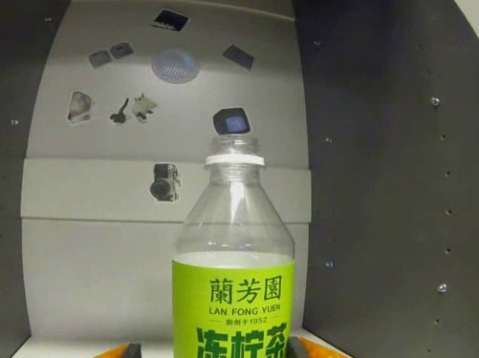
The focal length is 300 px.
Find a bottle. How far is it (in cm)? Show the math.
Location: (232, 263)
Edges: (172, 297), (293, 297)
Apparent size = 293 - 172 = 121 px
True size: about 5.2 cm
Distance = focal length * true size / apparent size = 300 * 5.2 / 121 = 12.9 cm
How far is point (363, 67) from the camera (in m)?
0.276
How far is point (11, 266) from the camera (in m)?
0.276
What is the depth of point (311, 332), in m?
0.367
